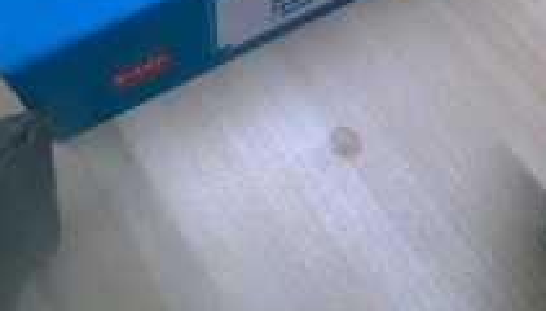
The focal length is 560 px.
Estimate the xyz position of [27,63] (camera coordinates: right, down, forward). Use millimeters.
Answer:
(-36, -13, 80)

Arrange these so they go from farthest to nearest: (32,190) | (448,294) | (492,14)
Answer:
(492,14) → (448,294) → (32,190)

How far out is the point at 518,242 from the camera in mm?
102

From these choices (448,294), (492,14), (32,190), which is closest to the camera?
(32,190)

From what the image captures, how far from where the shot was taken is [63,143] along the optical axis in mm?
106

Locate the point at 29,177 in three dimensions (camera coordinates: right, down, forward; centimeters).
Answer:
(-3.3, 0.3, 7.6)

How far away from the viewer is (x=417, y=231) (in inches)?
4.01

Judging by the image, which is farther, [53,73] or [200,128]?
[200,128]

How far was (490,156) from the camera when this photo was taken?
10.8cm

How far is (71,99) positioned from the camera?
0.095m

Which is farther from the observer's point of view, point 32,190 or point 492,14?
point 492,14

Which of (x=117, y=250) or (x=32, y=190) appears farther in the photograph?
(x=117, y=250)

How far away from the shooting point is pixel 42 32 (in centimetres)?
8.1

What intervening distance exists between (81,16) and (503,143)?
0.080 meters

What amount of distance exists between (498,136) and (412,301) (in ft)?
0.120

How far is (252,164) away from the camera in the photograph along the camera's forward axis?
0.348ft

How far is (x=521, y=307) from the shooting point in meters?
0.098

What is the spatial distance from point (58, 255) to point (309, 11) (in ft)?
0.218

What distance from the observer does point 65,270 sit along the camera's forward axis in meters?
0.098

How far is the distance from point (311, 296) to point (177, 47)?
49 millimetres

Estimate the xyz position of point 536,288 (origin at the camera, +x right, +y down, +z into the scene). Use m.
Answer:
(0.045, 0.022, 0.099)
